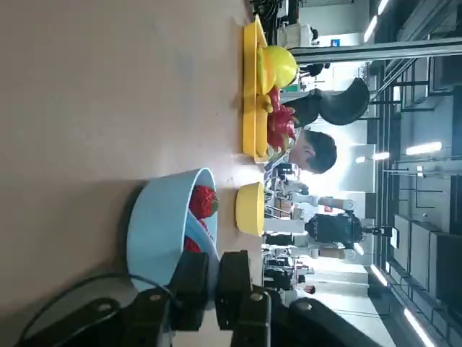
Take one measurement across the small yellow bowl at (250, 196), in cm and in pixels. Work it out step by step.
True size ≈ 10.2 cm
Opposite edges: (249, 184), (249, 234)
Apparent size = 234 - 184 = 50 px
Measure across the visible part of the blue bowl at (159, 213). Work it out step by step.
True size ≈ 8.2 cm
Opposite edges: (136, 274), (187, 171)
Apparent size = √((187 - 136)² + (274 - 171)²) = 115 px
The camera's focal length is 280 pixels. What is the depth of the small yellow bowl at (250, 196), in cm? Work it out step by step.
Distance = focal length · true size / apparent size = 280 · 10.2 / 50 = 57.1 cm
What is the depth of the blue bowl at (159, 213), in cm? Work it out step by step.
Distance = focal length · true size / apparent size = 280 · 8.2 / 115 = 20.0 cm
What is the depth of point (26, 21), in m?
0.133
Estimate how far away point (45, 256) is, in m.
0.145
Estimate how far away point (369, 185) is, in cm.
698.6
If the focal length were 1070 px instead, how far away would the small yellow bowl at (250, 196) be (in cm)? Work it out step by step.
Distance = focal length · true size / apparent size = 1070 · 10.2 / 50 = 218.3 cm
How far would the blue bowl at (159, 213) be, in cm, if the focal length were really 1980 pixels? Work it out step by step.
Distance = focal length · true size / apparent size = 1980 · 8.2 / 115 = 141.2 cm
